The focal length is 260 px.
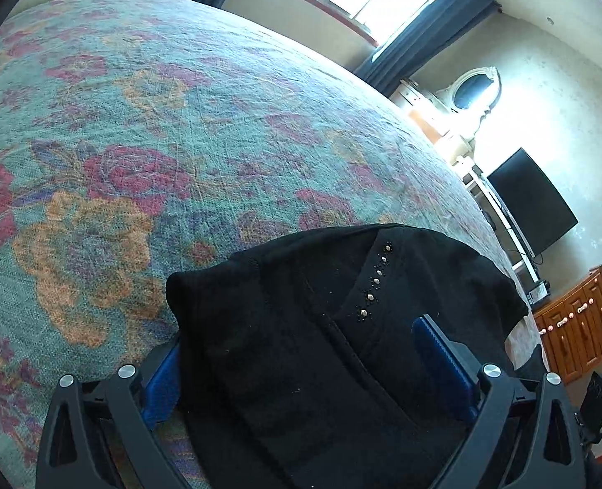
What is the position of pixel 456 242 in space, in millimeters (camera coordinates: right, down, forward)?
(229, -4, 325)

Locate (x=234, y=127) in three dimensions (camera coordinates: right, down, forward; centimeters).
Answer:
(-6.3, -11.0, 21.6)

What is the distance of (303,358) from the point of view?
118 millimetres

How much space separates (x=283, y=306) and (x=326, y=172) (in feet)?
0.583

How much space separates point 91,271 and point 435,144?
8.774ft

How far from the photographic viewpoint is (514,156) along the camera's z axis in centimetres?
160.6

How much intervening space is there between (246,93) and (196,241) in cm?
23.5

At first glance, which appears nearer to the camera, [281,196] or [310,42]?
[281,196]

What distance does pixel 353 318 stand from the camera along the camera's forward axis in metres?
0.147

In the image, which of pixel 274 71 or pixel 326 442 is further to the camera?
pixel 274 71

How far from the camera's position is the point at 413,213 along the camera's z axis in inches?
13.84

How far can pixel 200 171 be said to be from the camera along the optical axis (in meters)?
0.163

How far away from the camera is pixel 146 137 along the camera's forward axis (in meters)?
0.149

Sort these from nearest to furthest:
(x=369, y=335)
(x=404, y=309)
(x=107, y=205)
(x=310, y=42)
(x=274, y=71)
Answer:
(x=107, y=205) → (x=369, y=335) → (x=404, y=309) → (x=274, y=71) → (x=310, y=42)

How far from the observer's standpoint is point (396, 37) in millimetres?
2046

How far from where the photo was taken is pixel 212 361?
0.095m

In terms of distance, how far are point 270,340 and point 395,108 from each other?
58.33 inches

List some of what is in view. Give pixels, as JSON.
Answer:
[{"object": "wooden cabinet", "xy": [581, 325]}, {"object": "dark television", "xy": [532, 205]}]
